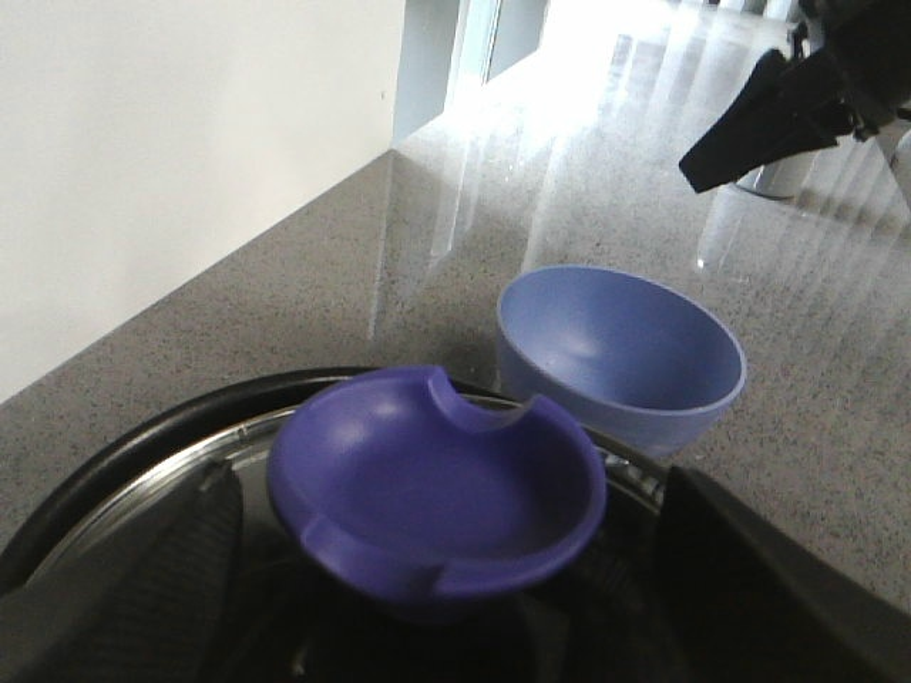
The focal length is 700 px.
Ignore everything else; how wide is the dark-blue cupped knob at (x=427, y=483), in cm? 6.0 centimetres
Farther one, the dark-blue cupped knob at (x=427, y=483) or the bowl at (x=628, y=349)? The bowl
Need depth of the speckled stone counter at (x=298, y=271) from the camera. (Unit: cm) 53.0 centimetres
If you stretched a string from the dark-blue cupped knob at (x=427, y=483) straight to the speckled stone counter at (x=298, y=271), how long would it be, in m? 0.416 metres
